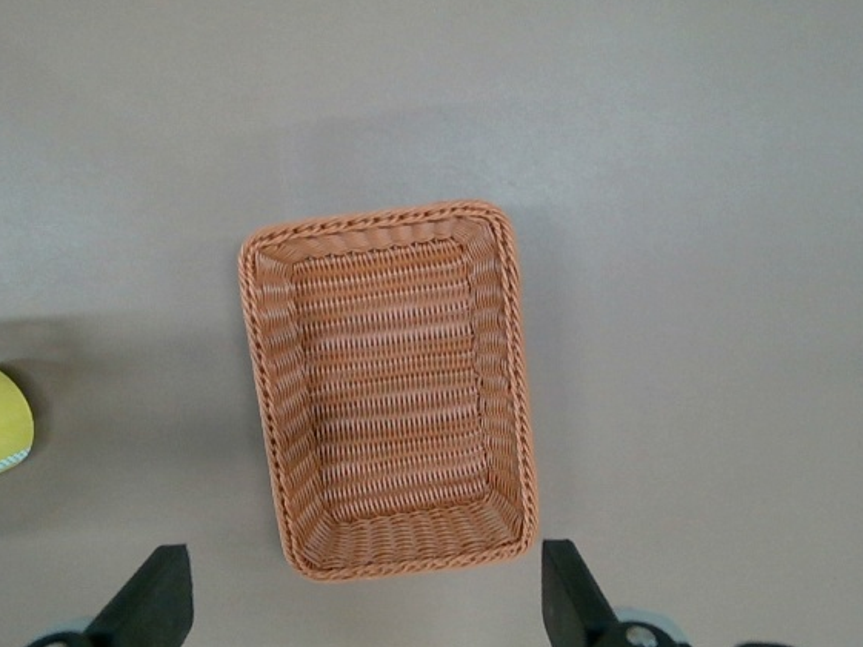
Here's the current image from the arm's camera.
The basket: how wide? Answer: 240 millimetres.
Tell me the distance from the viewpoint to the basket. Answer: 594 millimetres.
